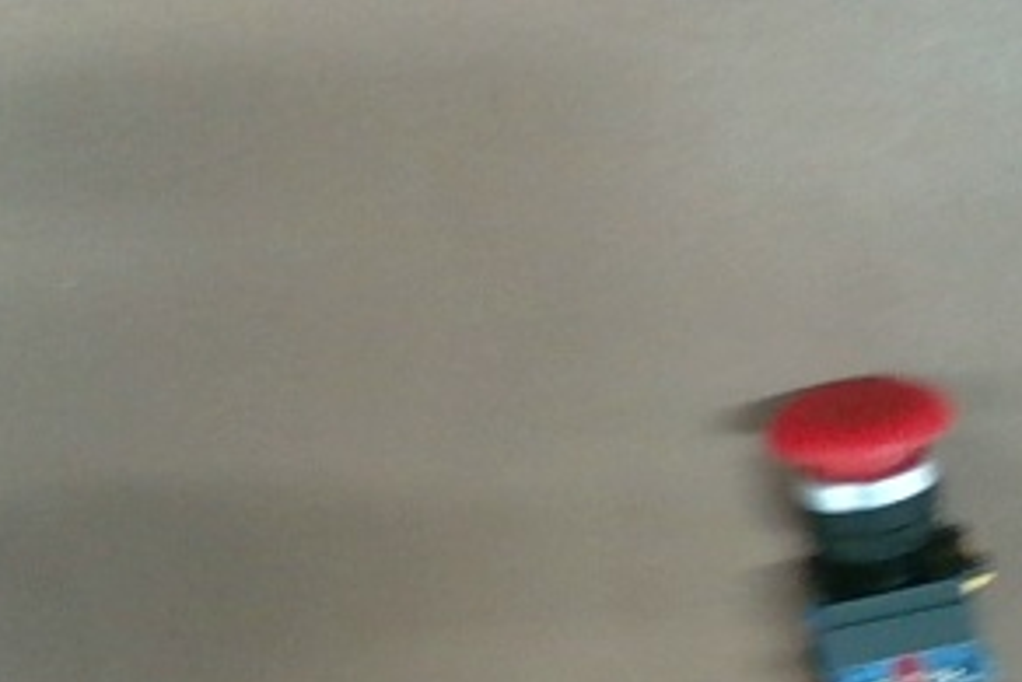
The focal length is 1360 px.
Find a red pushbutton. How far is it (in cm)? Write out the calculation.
Location: (866, 428)
Endpoints: (771, 428), (950, 428)
Size in pixels = 950 - 771 = 179 px
Actual size ≈ 3.6 cm
Depth = focal length * actual size / size in pixels = 1360 * 3.6 / 179 = 27.4 cm
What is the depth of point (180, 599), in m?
0.315
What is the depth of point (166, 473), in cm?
30.7
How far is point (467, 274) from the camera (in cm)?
29.6
